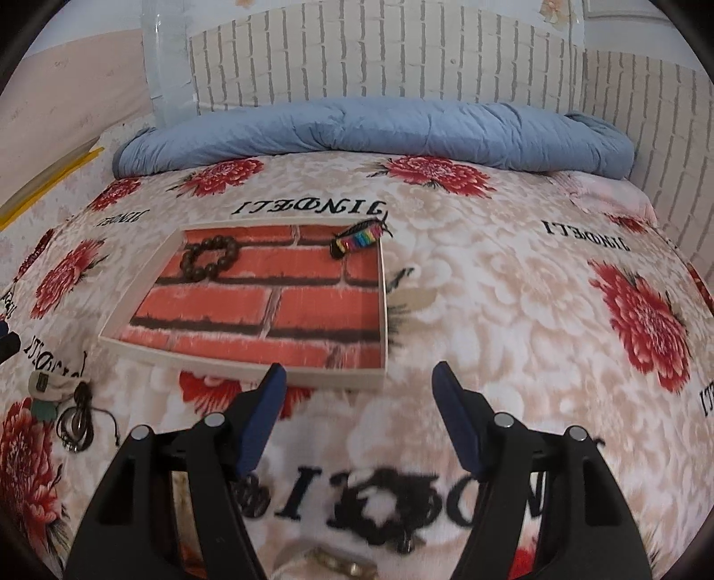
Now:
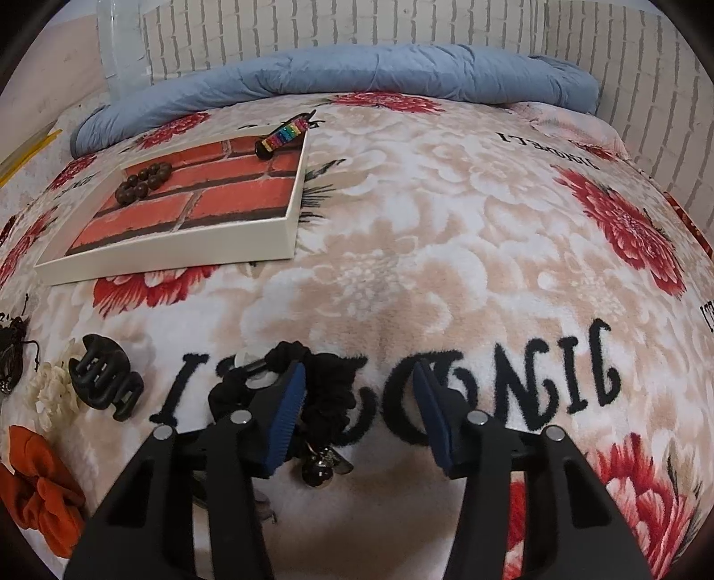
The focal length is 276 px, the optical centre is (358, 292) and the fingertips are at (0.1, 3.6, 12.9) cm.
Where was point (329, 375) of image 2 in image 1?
[414, 488]
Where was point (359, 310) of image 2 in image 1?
[434, 440]
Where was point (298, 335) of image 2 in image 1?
[393, 459]
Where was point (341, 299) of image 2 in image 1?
[421, 429]
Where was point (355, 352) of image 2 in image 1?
[432, 471]
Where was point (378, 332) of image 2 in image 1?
[448, 458]
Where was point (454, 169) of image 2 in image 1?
[508, 286]
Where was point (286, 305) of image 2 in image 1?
[381, 433]
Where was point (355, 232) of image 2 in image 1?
[430, 365]
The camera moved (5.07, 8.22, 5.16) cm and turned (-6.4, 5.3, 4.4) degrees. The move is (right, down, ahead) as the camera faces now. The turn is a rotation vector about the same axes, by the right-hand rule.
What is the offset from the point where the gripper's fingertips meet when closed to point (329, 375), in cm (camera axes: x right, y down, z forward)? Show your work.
Match in image 1: (414, 488)
Lens distortion: too large to triangulate
Estimated depth ~ 12.3 cm
Right of the camera = (x - centre x) * depth / focal length = (329 - 358) * 12.3 / 276 = -1.3 cm
Down from the camera = (y - centre y) * depth / focal length = (375 - 292) * 12.3 / 276 = 3.7 cm
From the fingertips = (right, down, depth) - fingertips = (-1.3, 3.7, 12.3) - (0.1, 3.6, 12.9) = (-1.4, 0.1, -0.6) cm
Between the fingers? yes
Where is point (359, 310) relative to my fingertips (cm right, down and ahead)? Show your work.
Match in image 1: (434, 440)
Lens distortion: too large to triangulate
Estimated depth ~ 15.7 cm
Right of the camera = (x - centre x) * depth / focal length = (359 - 358) * 15.7 / 276 = 0.1 cm
Down from the camera = (y - centre y) * depth / focal length = (310 - 292) * 15.7 / 276 = 1.0 cm
From the fingertips = (right, down, depth) - fingertips = (0.1, 1.0, 15.7) - (0.1, 3.6, 12.9) = (0.0, -2.6, 2.8) cm
Between the fingers? no
